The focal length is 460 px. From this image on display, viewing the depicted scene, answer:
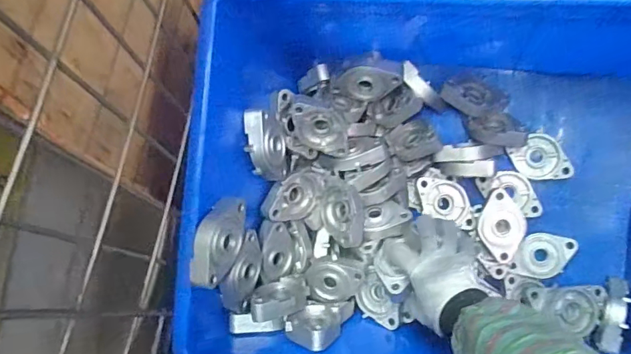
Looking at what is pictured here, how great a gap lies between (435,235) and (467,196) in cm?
11.5

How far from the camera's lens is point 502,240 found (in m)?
0.599

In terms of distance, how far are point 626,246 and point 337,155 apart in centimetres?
41.4

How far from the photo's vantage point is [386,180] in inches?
24.91

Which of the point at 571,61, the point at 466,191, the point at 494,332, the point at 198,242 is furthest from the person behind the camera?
the point at 466,191

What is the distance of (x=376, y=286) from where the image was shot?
621 millimetres

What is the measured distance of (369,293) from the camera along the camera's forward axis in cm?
62.2

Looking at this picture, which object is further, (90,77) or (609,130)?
(609,130)

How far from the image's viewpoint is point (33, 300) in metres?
0.458

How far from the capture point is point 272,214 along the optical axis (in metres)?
0.595

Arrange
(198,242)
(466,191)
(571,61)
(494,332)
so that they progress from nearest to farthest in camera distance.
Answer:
(494,332), (198,242), (571,61), (466,191)

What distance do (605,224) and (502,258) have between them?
157mm

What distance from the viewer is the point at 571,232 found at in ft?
2.041

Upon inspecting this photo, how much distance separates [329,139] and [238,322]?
254 mm

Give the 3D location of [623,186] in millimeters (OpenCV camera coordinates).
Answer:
(426, 12, 595)

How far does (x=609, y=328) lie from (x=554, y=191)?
0.194 meters

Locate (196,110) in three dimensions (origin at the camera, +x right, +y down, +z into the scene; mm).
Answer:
(-120, -68, 489)

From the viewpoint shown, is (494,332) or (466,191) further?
(466,191)

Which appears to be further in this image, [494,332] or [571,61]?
[571,61]

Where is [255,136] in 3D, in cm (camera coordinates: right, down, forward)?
(-6.7, -4.6, 54.3)

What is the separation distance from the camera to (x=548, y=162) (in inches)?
24.22

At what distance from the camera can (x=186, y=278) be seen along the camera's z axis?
0.497 meters

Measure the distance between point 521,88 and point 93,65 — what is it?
1.713ft
